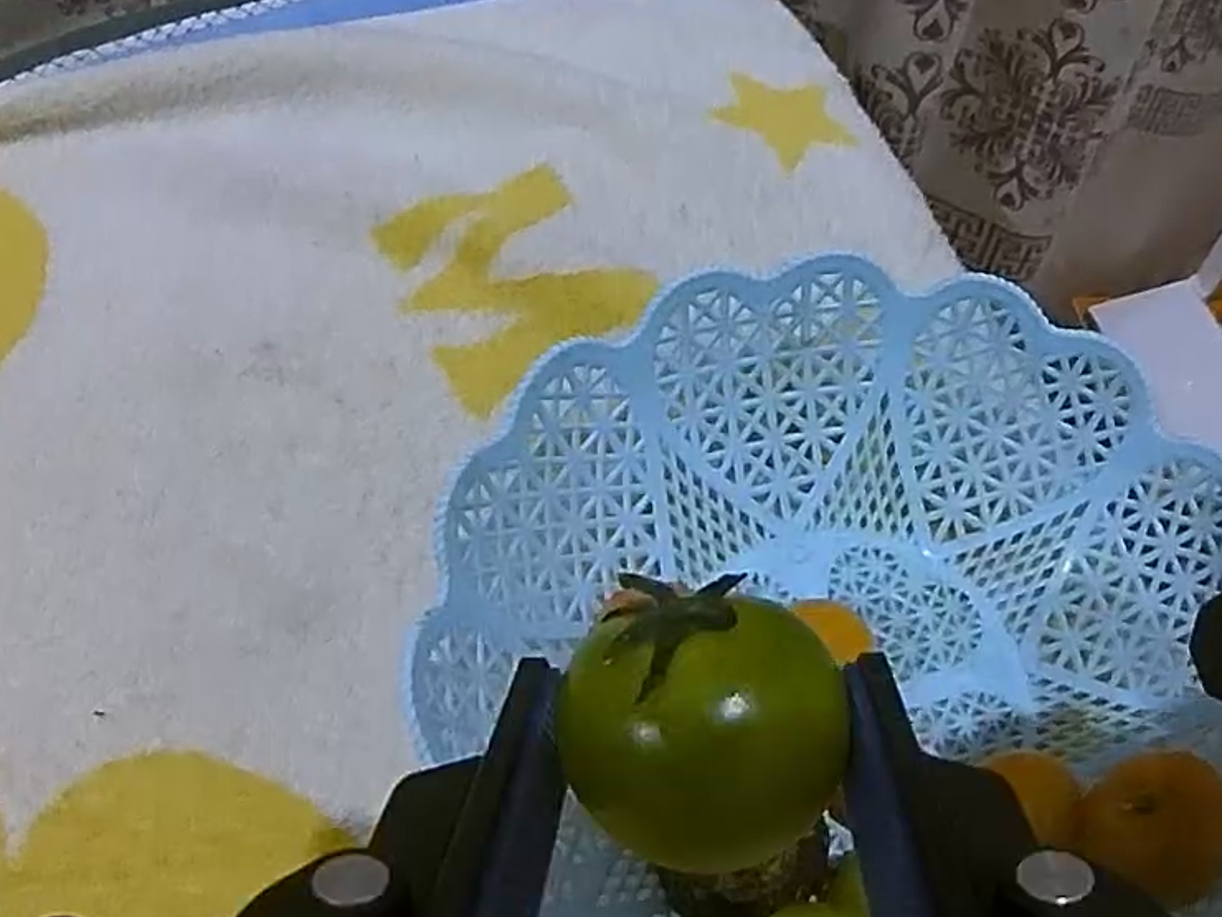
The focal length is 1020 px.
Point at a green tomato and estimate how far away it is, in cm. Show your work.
Position in the image: (697, 711)
Endpoints: (582, 646), (823, 806)
Size in pixels = √((823 − 582)² + (806 − 646)²) = 289 px
Real size ≈ 3.2 cm
Distance = focal length × real size / size in pixels = 1020 × 3.2 / 289 = 11.3 cm
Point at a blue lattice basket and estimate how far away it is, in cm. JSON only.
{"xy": [955, 465], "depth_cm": 28.5}
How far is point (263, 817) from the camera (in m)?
0.232
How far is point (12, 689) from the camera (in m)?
0.237
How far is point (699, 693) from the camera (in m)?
0.104
